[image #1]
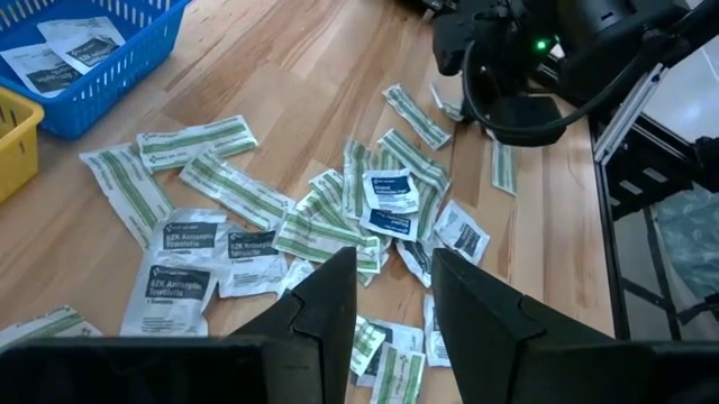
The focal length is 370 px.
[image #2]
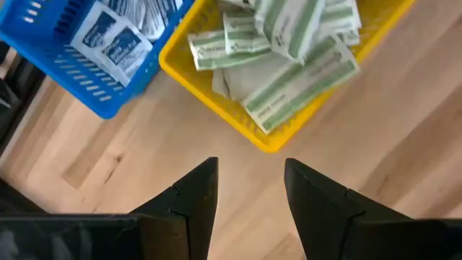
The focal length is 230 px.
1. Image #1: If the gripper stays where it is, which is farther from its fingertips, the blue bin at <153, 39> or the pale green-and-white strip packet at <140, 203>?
the blue bin
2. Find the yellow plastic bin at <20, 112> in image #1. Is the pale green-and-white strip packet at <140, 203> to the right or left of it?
right
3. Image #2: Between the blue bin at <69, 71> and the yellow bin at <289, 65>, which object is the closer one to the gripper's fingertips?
the yellow bin
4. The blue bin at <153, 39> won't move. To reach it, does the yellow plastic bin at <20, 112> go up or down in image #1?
up
